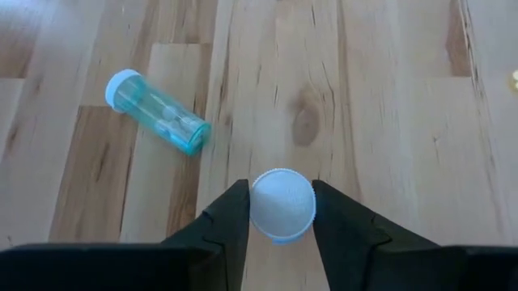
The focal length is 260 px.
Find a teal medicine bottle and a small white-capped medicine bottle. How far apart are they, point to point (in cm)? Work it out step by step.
Teal medicine bottle: at (158, 111), depth ≈ 15.9 cm
Small white-capped medicine bottle: at (282, 204), depth ≈ 9.7 cm
Offset in the image plane ≈ 8.3 cm
Depth offset = 15.9 - 9.7 = 6.2 cm
Straight-line distance = √(offset in the image plane² + depth offset²) = √(8.3² + 6.2²) = 10.4 cm
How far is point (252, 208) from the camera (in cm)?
9.8
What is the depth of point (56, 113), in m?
0.18
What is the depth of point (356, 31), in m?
0.19
